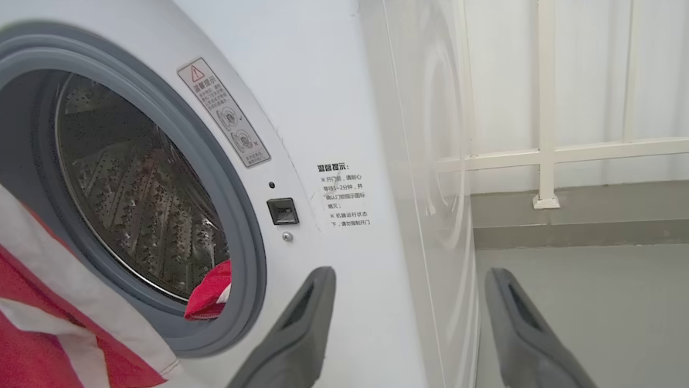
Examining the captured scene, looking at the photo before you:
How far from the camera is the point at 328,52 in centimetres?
21.9

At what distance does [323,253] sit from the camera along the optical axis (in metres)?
0.278

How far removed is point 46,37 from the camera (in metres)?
0.308

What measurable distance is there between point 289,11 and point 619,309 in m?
0.788

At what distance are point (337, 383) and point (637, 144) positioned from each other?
3.146 ft

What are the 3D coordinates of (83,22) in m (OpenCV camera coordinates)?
(-0.184, -0.121, 0.291)

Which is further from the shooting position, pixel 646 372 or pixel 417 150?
pixel 646 372

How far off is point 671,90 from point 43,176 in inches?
48.97

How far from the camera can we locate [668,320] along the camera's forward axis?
1.961 feet

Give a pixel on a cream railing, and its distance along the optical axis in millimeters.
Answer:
(545,70), 857 millimeters

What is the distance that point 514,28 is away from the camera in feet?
2.930

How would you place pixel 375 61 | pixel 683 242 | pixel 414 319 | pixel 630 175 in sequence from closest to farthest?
pixel 375 61, pixel 414 319, pixel 683 242, pixel 630 175

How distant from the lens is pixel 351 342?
299 mm

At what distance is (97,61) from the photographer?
0.301 m

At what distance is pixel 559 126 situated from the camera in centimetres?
96.1

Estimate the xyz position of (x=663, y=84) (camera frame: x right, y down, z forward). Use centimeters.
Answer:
(80.0, -28.0, 84.6)

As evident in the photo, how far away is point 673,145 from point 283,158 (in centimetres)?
102.5

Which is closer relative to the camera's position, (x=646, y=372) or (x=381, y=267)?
(x=381, y=267)
